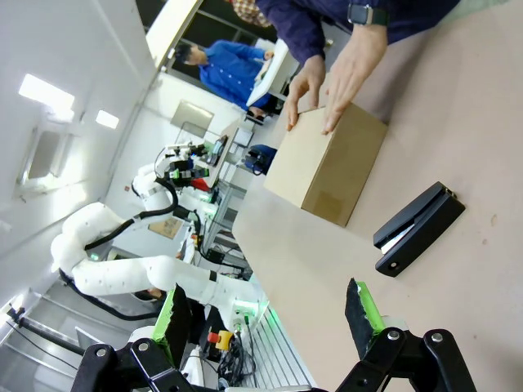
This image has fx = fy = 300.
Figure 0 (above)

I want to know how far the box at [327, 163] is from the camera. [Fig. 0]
44 cm.
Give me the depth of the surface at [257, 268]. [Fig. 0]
Close to 75 cm.
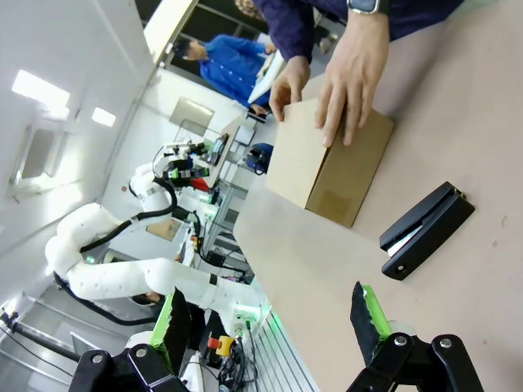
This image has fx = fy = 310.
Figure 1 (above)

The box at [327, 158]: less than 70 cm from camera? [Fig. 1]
Yep
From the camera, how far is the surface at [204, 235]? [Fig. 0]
About 242 cm.
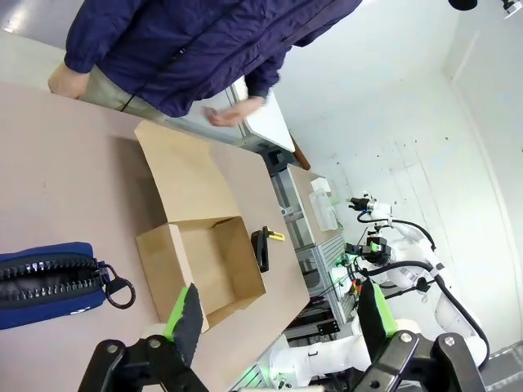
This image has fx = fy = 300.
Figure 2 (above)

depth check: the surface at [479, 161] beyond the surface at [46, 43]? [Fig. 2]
Yep
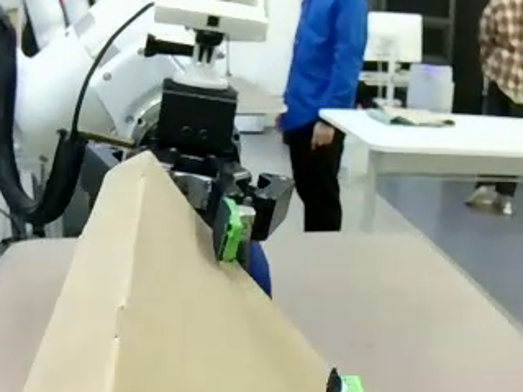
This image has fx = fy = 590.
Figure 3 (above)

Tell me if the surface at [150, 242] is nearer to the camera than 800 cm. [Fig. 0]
Yep
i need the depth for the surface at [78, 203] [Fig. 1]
The surface at [78, 203] sits about 442 cm away.
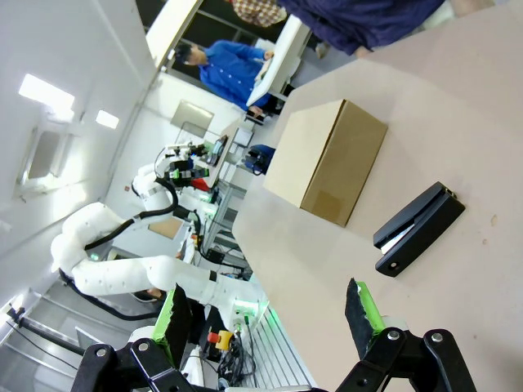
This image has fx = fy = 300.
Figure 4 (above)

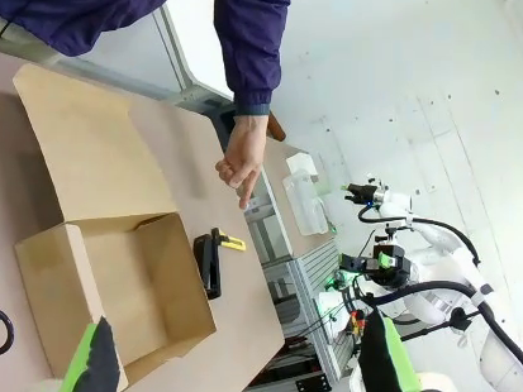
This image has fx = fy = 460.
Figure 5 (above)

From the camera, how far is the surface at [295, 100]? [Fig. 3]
It's roughly 234 cm from the lens.
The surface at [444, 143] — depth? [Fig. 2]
The depth is 285 cm.
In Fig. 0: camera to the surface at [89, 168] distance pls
I'd estimate 415 cm.
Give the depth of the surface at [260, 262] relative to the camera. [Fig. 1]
Looks like 77 cm.
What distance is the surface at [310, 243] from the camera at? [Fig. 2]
The depth is 191 cm.
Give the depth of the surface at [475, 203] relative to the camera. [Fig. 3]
388 cm.
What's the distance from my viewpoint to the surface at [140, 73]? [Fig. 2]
The surface at [140, 73] sits about 55 cm away.
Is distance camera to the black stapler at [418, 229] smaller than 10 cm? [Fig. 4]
Nope
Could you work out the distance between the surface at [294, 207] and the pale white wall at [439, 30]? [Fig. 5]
199 cm
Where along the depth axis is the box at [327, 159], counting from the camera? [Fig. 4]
44 cm.
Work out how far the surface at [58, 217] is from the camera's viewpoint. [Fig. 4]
About 345 cm.
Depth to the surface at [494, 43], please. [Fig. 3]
368 cm.
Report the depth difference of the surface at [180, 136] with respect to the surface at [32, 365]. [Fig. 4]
About 359 cm further away.
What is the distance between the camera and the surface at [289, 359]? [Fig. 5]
223 cm or so.
